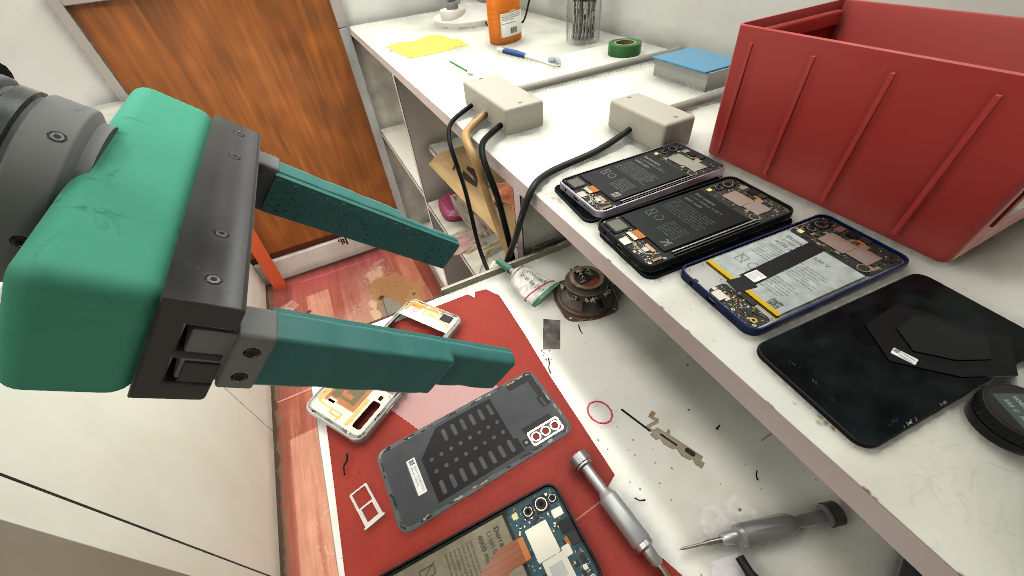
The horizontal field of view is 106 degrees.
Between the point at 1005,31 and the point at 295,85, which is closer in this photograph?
the point at 1005,31

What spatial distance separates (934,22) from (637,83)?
1.120 ft

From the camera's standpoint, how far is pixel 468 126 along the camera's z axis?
1.703 ft

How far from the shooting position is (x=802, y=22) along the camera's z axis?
0.377 metres

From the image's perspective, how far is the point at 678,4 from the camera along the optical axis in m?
0.697

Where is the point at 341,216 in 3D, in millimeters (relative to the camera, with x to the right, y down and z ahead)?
(-101, -43, 230)

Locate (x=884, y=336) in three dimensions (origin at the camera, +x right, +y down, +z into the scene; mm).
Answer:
(235, 31, 244)

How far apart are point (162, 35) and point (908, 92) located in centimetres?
147.2

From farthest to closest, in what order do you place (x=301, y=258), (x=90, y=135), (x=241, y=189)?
(x=301, y=258), (x=241, y=189), (x=90, y=135)

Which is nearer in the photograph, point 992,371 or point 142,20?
point 992,371

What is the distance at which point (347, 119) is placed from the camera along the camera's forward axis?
4.273 ft

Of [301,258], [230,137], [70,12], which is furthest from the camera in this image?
[301,258]

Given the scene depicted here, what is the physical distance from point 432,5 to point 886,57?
130.6 cm

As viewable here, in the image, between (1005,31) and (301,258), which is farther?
(301,258)

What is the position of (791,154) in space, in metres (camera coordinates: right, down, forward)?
(0.258, -0.123, 0.357)

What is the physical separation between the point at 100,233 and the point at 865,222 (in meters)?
0.466

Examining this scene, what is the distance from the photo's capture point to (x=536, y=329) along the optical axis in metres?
0.417

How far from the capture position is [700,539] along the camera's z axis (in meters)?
0.271

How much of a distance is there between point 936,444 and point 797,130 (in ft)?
0.873

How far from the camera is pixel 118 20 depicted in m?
0.945

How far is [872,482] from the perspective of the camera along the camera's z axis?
0.191 metres

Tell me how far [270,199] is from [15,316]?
0.126 m

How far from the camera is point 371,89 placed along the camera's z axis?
4.215 feet
